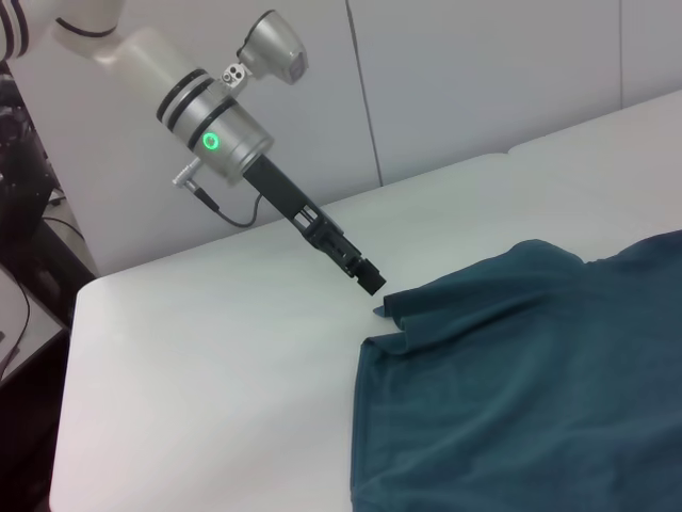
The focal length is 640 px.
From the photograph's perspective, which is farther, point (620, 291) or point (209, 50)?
point (209, 50)

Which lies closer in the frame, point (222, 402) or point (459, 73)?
point (222, 402)

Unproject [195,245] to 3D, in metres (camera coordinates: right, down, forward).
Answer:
(-0.199, -0.016, 0.846)

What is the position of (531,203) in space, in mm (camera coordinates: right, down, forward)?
(209, -62, 739)

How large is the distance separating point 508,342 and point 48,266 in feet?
4.918

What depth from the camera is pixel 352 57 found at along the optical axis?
78.5 centimetres

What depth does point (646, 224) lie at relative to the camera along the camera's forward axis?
25.24 inches

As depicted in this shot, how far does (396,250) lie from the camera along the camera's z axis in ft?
2.329

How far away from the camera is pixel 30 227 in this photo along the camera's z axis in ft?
5.152

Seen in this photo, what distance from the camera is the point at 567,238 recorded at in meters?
0.652

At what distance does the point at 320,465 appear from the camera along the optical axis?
17.85 inches

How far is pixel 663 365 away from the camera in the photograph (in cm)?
46.3

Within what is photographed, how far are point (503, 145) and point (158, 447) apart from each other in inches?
24.21

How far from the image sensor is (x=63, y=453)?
0.527 m

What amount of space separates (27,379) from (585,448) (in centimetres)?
65.7

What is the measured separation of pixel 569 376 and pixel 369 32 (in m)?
0.487

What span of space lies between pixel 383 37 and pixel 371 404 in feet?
1.563

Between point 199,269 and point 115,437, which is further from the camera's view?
point 199,269

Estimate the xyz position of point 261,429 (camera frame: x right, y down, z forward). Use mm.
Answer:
(-66, 132, 499)

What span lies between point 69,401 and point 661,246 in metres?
0.553

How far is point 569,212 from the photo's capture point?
69.8 cm
